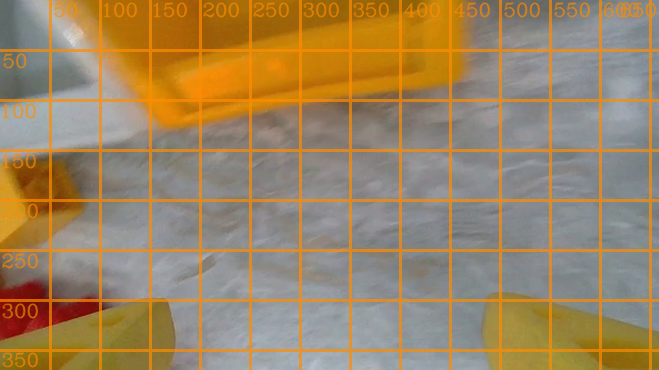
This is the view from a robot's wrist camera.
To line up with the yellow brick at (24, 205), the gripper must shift left.
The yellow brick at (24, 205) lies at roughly nineteen centimetres from the camera.
